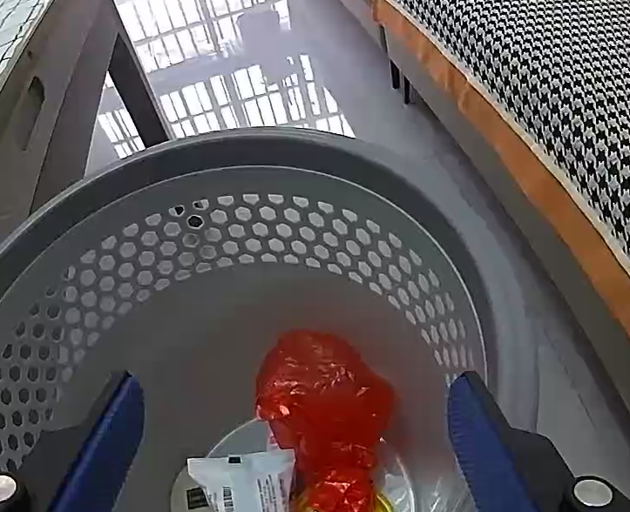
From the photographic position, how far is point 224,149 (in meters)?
0.27

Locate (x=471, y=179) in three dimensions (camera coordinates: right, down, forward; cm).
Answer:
(37.2, -18.0, 122.6)

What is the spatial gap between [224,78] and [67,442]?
72.16 inches

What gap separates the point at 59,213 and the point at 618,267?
56.8 centimetres

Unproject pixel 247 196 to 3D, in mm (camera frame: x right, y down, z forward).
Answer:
(-36, -32, 284)

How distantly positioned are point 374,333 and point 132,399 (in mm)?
213

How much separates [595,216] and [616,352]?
7.84 inches

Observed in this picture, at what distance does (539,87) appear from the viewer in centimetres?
67.6

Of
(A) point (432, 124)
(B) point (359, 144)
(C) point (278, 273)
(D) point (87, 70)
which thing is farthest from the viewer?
(A) point (432, 124)

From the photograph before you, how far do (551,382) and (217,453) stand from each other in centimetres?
62.7

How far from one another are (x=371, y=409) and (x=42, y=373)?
192 mm

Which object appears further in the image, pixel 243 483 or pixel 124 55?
pixel 124 55

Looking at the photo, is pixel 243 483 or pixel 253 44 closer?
pixel 243 483

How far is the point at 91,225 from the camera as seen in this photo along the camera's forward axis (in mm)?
274

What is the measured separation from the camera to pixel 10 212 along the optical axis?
344 mm

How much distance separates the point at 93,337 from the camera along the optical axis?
0.995 ft

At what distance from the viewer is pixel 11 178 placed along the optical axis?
1.169 feet

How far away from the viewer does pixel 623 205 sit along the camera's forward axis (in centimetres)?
54.3

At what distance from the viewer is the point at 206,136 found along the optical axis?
266mm

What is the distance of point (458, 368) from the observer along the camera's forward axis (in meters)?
0.23

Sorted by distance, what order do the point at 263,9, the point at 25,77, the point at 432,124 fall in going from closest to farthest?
the point at 25,77
the point at 432,124
the point at 263,9

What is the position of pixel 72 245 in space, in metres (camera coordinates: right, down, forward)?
(-0.132, -0.006, 0.272)
